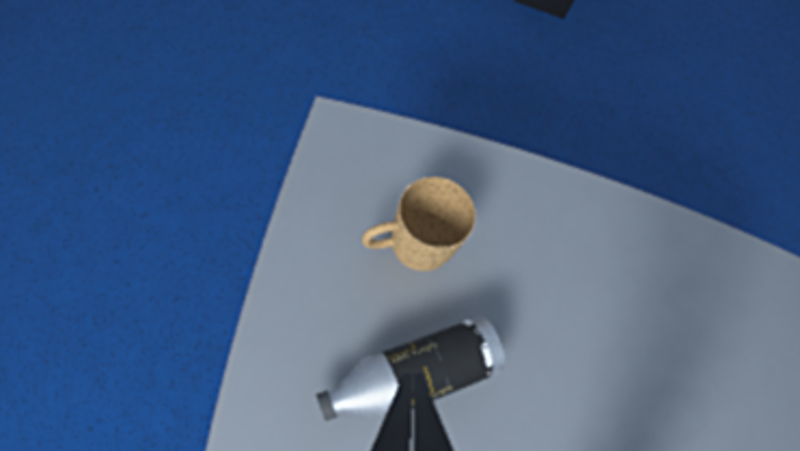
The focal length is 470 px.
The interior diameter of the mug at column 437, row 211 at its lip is 8.0 cm.
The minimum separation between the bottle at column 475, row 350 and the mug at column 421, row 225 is 7.1 cm.
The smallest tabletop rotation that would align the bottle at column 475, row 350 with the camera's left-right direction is 21°.
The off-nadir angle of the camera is 25°.
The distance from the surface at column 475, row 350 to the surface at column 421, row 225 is 17.6 cm.
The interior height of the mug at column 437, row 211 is 7.9 cm.
